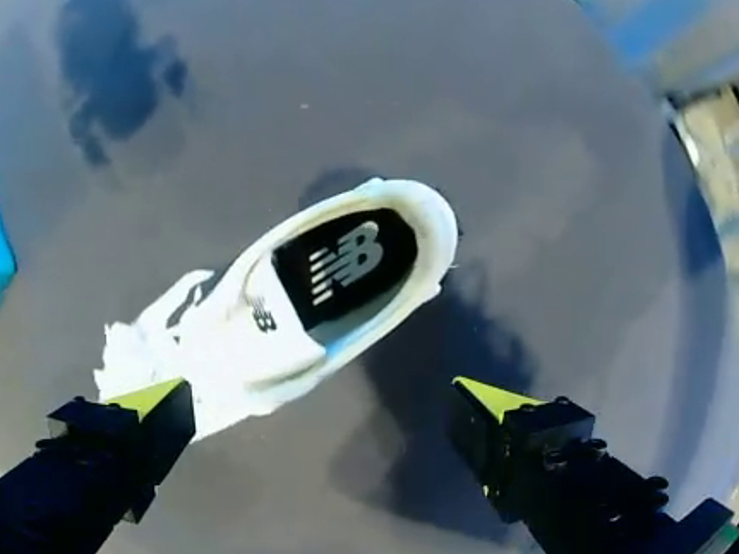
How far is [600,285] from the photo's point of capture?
26.6cm

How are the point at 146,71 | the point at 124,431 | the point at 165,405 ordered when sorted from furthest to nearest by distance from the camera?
the point at 146,71, the point at 165,405, the point at 124,431

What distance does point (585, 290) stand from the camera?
0.872 ft

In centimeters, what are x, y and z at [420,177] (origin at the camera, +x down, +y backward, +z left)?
(-7.2, -25.7, -3.9)

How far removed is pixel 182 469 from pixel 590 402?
1.228 ft

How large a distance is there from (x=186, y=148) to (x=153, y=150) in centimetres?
3.3

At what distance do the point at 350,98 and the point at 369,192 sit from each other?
0.434ft

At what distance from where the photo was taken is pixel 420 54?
0.822 feet

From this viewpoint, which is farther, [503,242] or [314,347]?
[503,242]

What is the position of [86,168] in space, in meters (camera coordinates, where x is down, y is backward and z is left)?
(-0.097, -0.250, 0.260)

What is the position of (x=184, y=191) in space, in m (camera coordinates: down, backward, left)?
(-0.067, -0.254, 0.146)

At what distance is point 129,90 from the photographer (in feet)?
0.807

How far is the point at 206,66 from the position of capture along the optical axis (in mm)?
247

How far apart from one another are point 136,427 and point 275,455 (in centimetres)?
23.5

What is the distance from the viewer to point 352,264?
22.1cm

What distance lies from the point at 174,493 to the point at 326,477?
157mm

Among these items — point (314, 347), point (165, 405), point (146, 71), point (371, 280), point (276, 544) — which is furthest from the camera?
point (276, 544)

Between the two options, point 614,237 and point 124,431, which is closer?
point 124,431

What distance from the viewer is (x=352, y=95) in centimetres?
25.2

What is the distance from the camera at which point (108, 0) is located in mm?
235

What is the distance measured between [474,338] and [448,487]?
0.137 meters

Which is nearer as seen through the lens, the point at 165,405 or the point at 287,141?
the point at 165,405

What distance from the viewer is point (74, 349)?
0.854ft
